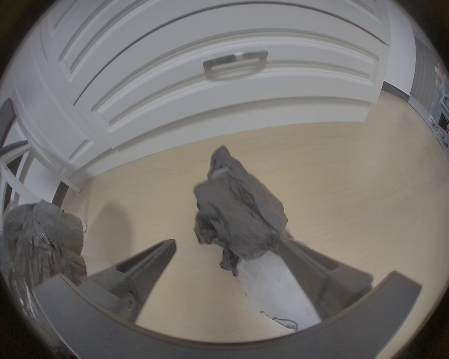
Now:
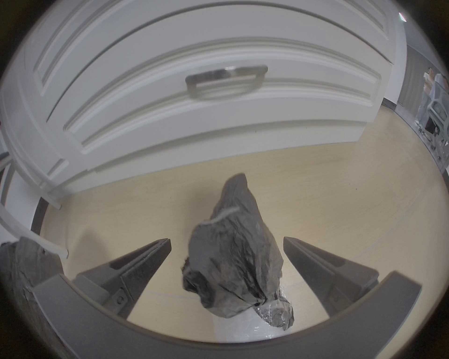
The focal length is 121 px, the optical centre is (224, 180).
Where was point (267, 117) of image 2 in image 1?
[273, 94]
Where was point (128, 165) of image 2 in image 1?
[150, 142]
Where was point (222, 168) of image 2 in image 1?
[235, 142]
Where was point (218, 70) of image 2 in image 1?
[228, 55]
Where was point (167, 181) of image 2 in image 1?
[185, 155]
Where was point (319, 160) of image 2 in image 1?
[324, 135]
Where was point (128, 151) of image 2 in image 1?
[151, 128]
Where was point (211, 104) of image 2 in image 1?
[224, 84]
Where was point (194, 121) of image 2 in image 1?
[210, 98]
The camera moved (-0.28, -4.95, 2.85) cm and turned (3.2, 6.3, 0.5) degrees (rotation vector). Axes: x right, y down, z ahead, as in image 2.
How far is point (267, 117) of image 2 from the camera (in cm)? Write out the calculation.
Match in image 1: (273, 94)
Lens distortion: too large to triangulate
Estimated depth ~ 18.9 cm
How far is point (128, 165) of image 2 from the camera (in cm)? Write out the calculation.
Match in image 1: (150, 142)
Lens distortion: too large to triangulate
Estimated depth ~ 24.6 cm
